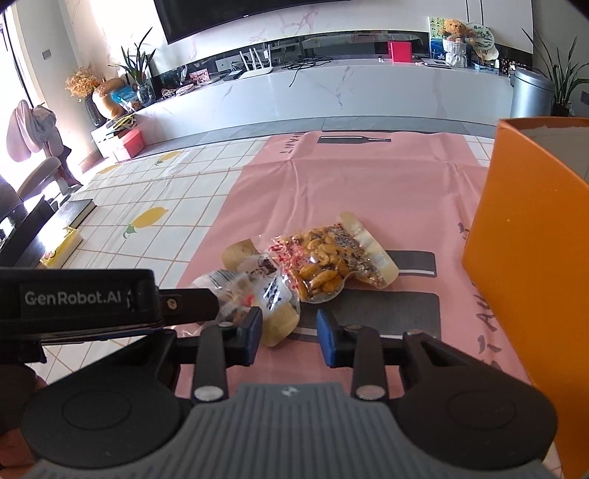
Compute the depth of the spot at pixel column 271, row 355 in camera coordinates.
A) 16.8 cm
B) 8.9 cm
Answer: A) 16.8 cm
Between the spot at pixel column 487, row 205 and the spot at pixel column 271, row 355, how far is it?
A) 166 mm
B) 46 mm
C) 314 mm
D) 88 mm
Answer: A) 166 mm
